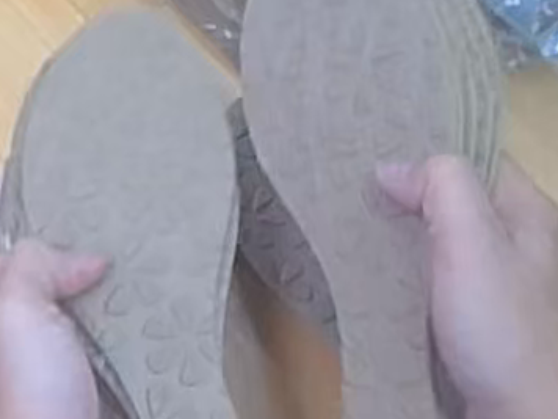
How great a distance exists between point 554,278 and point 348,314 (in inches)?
2.92

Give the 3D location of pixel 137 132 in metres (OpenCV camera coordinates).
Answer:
(-0.055, -0.030, 0.433)

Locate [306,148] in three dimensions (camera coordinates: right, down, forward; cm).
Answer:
(1.0, -2.3, 41.6)

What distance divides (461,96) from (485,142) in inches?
0.75

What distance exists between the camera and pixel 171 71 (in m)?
0.441

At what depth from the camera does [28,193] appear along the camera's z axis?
424mm

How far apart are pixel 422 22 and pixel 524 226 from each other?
8.3cm

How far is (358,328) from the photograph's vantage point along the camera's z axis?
0.396 meters

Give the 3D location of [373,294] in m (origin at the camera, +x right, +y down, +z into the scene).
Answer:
(0.034, 0.030, 0.396)

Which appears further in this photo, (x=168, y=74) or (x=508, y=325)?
(x=168, y=74)

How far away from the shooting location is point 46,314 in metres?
0.366

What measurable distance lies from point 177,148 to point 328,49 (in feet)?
0.229

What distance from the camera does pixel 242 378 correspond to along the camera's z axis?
0.540m

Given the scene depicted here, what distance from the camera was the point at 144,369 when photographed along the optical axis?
40.6cm

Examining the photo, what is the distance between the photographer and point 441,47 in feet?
1.300

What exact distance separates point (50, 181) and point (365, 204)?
0.395ft

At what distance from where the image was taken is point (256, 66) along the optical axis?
0.431m

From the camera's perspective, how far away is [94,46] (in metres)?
0.445

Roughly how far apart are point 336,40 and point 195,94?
0.062 meters
